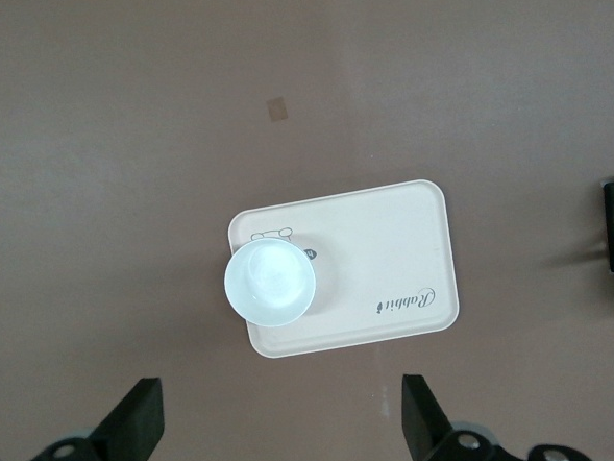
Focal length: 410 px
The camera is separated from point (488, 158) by 0.56 m.
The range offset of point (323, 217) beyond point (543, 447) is 0.47 m.
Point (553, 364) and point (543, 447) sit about 0.60 m from each other.
